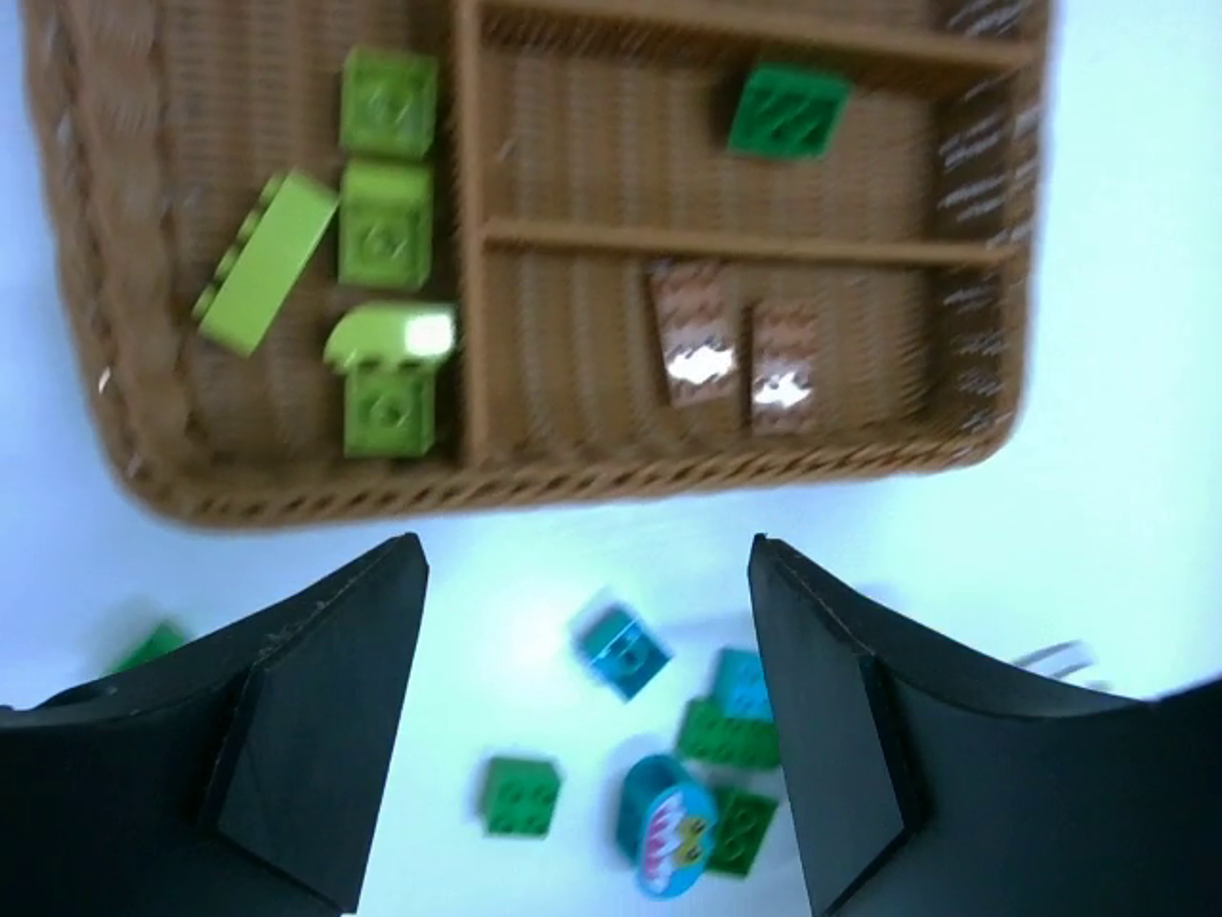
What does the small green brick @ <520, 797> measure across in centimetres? Approx. 3.6 cm.
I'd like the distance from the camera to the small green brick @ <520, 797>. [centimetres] Approx. 35.4 cm.
